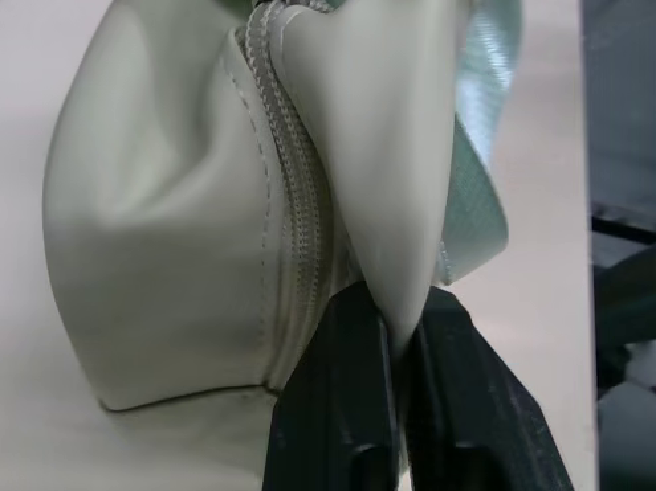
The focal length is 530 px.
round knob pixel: Not found
distance camera to the pouch at column 168, row 207: 9.3cm
